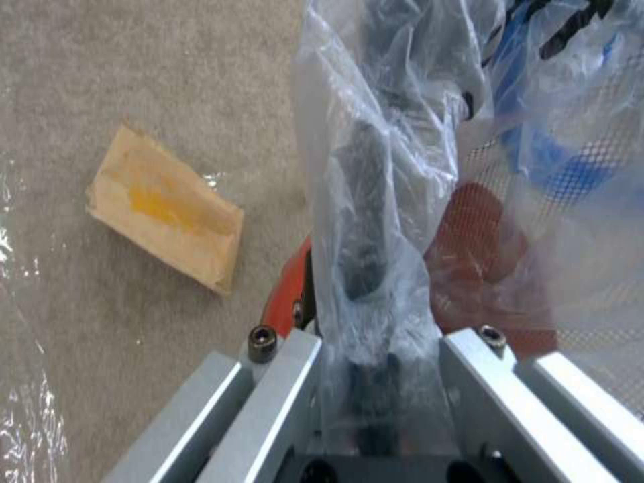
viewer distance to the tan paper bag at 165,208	338mm
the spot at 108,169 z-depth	321mm
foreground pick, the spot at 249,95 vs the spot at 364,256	the spot at 364,256
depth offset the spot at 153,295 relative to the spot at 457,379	287mm
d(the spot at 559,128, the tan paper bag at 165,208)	330mm
